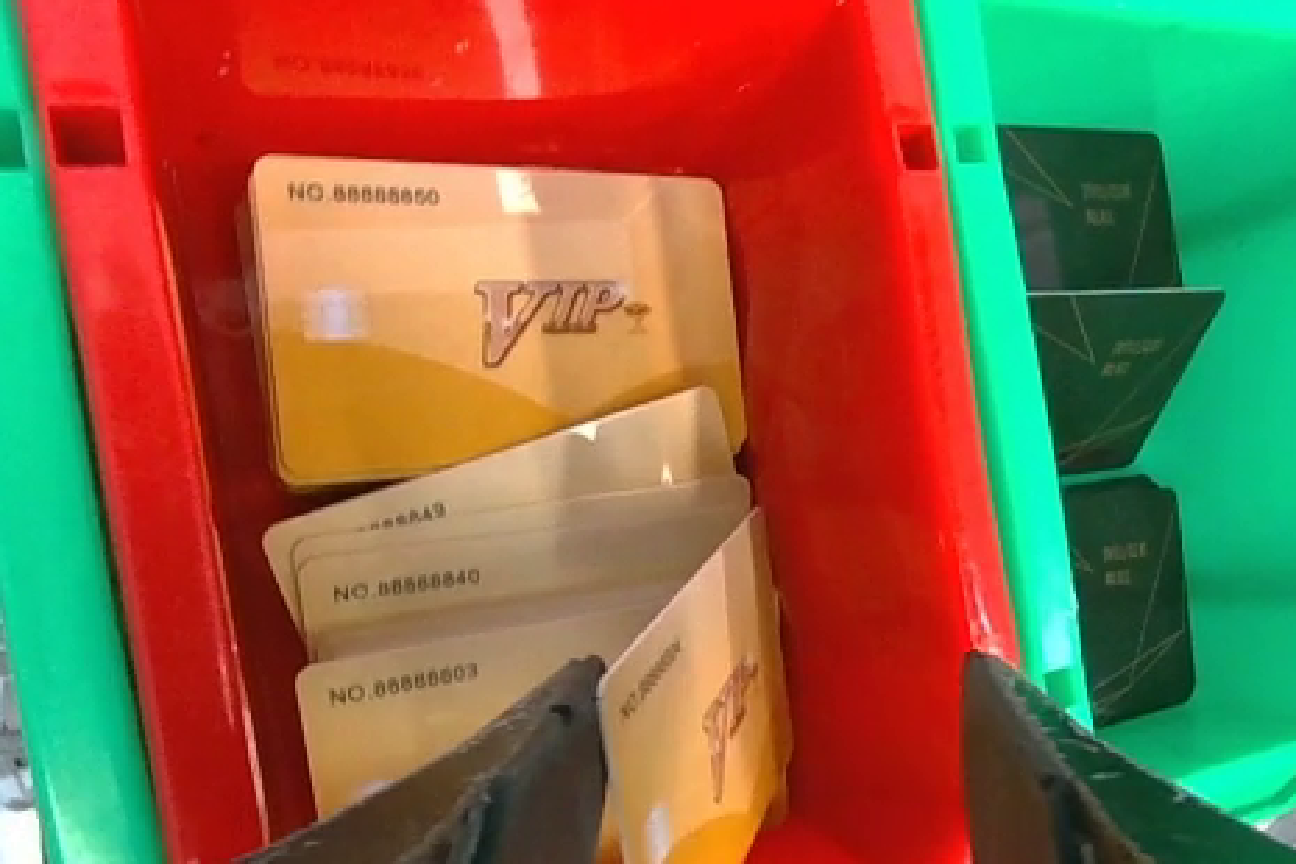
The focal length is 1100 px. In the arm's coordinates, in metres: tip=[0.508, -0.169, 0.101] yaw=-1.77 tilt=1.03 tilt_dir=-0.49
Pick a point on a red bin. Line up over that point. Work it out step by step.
Red bin: pixel (218, 18)
Spot straight below the gripper: (704, 682)
Error right in the image ≈ -0.073 m
Error up in the image ≈ 0.090 m
Image right, in the arm's axes = (cos(yaw), sin(yaw)) = (cos(-1.77), sin(-1.77)) = (-0.198, -0.980)
Image up, in the arm's axes = (-sin(yaw), cos(yaw)) = (0.980, -0.198)
Move = error right · image right + error up · image up = -0.073 · (-0.198, -0.980) + 0.090 · (0.980, -0.198) = (0.103, 0.054) m
New position = tip + move = (0.508, -0.169) + (0.103, 0.054) = (0.611, -0.115) m
Distance to move = √(0.103² + 0.054²) = 0.116 m
Lined up before the move (within 0.02 m)? 0.116 ≥ 0.02, so no
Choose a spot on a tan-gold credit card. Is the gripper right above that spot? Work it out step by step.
Tan-gold credit card: pixel (455, 310)
Spot straight below the gripper: (704, 682)
Error right in the image ≈ -0.036 m
Error up in the image ≈ 0.066 m
Image right, in the arm's axes = (cos(yaw), sin(yaw)) = (cos(-1.77), sin(-1.77)) = (-0.198, -0.980)
Image up, in the arm's axes = (-sin(yaw), cos(yaw)) = (0.980, -0.198)
Move = error right · image right + error up · image up = -0.036 · (-0.198, -0.980) + 0.066 · (0.980, -0.198) = (0.072, 0.022) m
New position = tip + move = (0.508, -0.169) + (0.072, 0.022) = (0.580, -0.147) m
Distance to move = √(0.072² + 0.022²) = 0.075 m
Lined up (within 0.02 m)? 0.075 ≥ 0.02, so no
